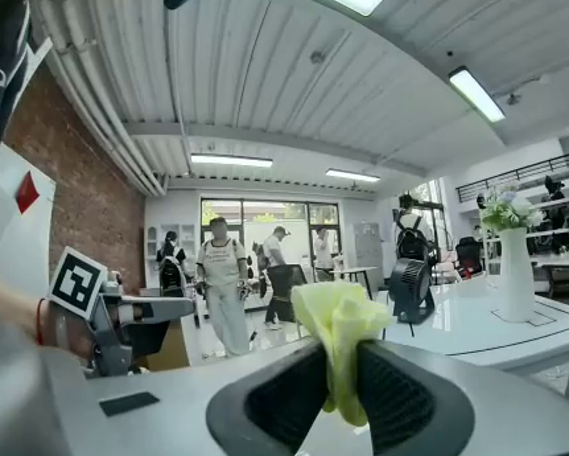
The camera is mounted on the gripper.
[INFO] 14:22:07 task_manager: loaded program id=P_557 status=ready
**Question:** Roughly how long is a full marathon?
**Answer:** A full marathon is about 42.2 kilometres long.

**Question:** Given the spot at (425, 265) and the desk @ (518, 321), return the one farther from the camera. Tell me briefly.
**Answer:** The spot at (425, 265) is further.

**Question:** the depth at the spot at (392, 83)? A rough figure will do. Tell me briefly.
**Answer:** Depth: 6 feet.

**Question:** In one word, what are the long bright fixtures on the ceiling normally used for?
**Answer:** Lighting

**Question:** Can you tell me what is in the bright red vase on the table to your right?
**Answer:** The vase is white rather than red, and it holds flowers.

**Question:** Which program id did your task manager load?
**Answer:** The task manager loaded program id P_557.

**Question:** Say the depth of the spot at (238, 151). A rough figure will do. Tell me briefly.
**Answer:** It's roughly 11 feet from the lens.

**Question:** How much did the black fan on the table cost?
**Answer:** I can't tell its price.

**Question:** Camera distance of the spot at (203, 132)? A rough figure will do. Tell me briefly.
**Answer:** Looks like 9 feet.

